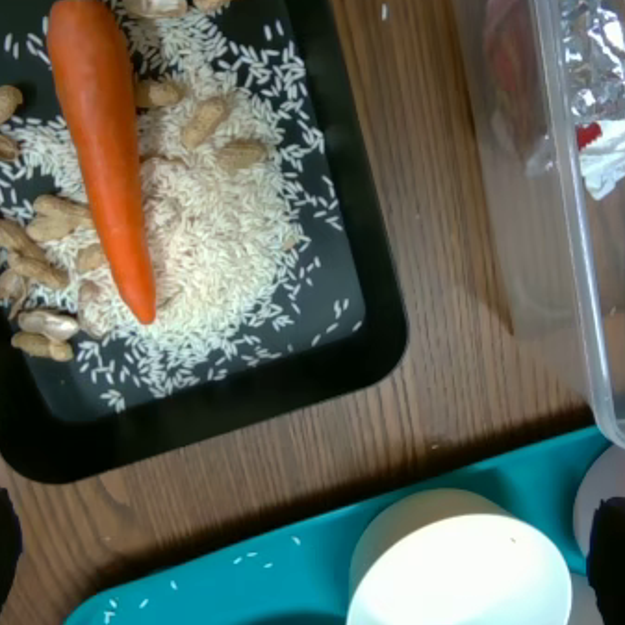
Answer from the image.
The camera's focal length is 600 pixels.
Query: how much do i slide the jaws over and up or down so they're lined up on the carrot
Answer in metres.
Result: 0.083 m left, 0.062 m up.
Query: How far to the side of the end effector does the black tray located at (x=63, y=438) lie in metres?
Result: 0.117 m left.
Query: What distance along the pointing axis separates the jaws from the black tray in metres?
Result: 0.162 m.
